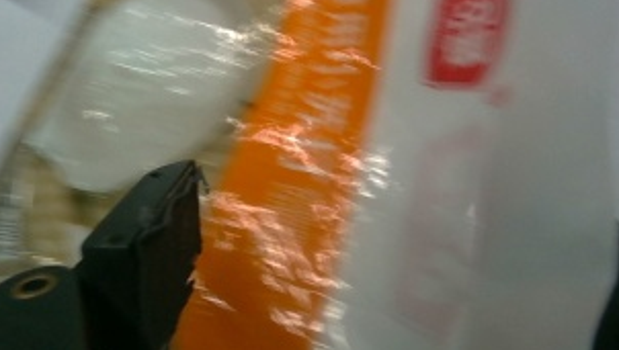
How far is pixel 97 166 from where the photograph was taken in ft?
0.565

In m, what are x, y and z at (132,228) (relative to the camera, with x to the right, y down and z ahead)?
(-0.029, 0.009, 0.073)

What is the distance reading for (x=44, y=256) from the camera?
0.583ft

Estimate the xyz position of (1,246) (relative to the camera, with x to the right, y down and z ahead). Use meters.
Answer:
(-0.134, 0.031, 0.190)

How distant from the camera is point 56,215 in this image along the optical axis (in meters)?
0.182

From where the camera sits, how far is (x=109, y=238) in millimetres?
70

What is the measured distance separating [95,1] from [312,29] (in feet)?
0.492

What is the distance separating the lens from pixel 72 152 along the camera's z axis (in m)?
0.179

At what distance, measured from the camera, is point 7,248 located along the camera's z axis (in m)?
0.189

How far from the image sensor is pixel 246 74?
14.4 centimetres

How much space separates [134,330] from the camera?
0.236 ft

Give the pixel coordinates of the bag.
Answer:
[331, 177]
